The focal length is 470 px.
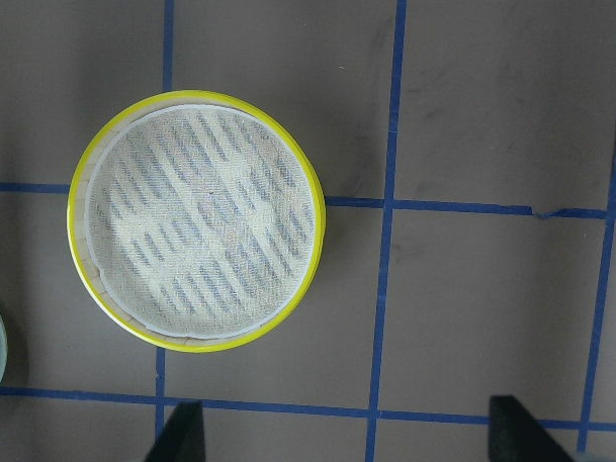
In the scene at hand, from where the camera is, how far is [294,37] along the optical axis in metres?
0.49

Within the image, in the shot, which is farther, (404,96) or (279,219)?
(404,96)

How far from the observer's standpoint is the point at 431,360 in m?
0.52

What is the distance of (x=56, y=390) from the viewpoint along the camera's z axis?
541 mm

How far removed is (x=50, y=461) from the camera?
55.1cm

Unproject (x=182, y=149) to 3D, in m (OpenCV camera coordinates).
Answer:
(-0.111, -0.073, 0.416)

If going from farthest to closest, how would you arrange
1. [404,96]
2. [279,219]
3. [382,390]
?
[382,390] → [404,96] → [279,219]

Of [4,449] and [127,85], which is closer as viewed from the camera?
[127,85]

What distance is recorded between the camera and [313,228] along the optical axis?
0.41 metres

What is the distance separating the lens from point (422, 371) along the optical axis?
0.52 metres

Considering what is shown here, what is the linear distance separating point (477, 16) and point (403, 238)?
0.788 ft

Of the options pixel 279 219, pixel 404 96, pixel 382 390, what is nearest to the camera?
pixel 279 219

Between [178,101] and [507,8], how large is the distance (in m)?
0.34

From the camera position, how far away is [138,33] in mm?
495

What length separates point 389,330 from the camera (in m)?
0.52

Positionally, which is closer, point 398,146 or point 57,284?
point 398,146

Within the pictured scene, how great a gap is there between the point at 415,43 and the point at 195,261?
1.026 ft

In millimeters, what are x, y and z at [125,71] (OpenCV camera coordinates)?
(-194, -170, 499)

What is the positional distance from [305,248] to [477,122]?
23.2 centimetres

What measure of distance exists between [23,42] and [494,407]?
0.57m

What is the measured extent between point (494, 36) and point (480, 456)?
460 millimetres

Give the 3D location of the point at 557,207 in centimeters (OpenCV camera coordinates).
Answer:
(26.6, -2.5, 49.5)

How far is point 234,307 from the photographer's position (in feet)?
1.42
